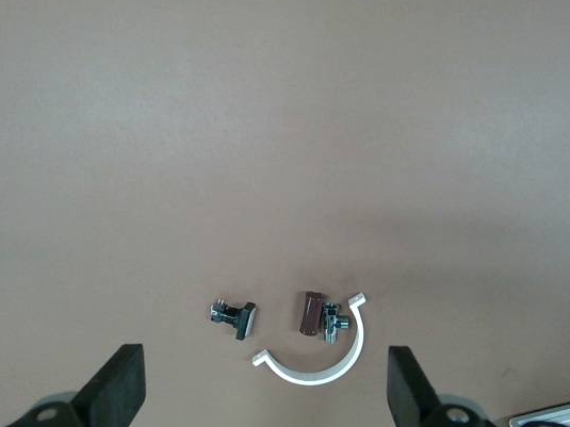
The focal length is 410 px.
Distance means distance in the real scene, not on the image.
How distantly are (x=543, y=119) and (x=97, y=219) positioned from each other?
68.2cm

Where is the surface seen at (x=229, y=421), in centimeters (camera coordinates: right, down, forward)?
(-9.0, 33.6, 66.6)

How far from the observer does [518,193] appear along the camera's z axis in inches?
24.22

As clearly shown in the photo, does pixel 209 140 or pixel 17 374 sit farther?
pixel 17 374

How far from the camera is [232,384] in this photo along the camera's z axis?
658mm

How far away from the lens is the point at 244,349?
0.650 m

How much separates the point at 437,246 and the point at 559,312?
0.228m

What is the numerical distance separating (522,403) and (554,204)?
32.6 centimetres

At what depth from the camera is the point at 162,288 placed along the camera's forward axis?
63.7 centimetres

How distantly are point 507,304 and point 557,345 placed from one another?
111 millimetres

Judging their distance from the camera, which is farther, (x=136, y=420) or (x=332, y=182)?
(x=136, y=420)

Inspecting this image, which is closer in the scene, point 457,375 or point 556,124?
point 556,124

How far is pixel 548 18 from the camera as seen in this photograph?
582mm

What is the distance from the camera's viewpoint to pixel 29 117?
60.3 cm

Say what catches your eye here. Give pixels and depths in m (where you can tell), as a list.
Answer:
- metal fitting (331, 324): 0.622 m
- white curved plastic half-ring (315, 378)

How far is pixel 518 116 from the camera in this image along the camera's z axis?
0.600m

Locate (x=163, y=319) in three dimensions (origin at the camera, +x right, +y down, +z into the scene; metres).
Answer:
(-0.189, 0.166, 0.644)

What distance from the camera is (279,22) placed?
0.584 meters
